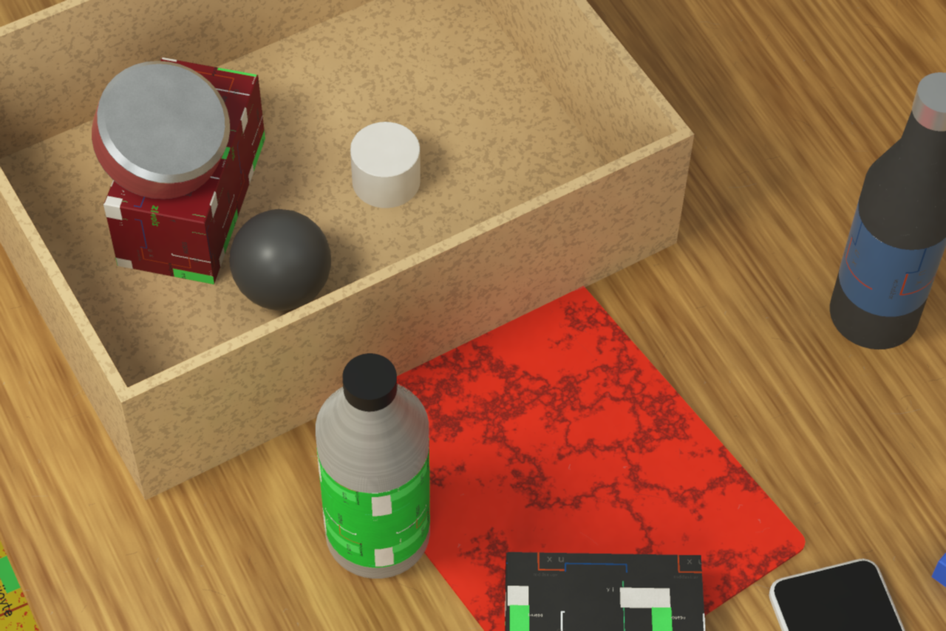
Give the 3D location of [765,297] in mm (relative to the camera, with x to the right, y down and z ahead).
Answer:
(197, -12, 1413)

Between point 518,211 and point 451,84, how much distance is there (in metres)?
0.233

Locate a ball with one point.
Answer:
(280,259)

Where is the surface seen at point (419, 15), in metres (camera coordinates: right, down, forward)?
(-0.039, -0.220, 1.542)

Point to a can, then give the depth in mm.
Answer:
(160, 129), 1333 mm

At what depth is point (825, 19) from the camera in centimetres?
154.9

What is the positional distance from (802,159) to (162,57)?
455 millimetres

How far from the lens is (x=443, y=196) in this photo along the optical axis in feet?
4.764

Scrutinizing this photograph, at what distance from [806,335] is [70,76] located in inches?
20.86

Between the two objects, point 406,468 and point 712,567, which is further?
point 712,567

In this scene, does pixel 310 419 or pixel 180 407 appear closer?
pixel 180 407

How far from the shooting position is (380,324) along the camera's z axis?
1311 millimetres

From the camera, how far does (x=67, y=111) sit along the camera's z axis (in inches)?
57.65

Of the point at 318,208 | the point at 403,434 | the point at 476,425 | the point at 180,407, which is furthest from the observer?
the point at 318,208

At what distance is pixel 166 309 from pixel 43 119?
172 mm

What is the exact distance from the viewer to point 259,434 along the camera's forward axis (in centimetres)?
133.5

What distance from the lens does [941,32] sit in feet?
5.064

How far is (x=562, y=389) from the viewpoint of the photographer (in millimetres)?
1368

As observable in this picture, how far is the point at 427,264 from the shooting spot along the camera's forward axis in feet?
4.215
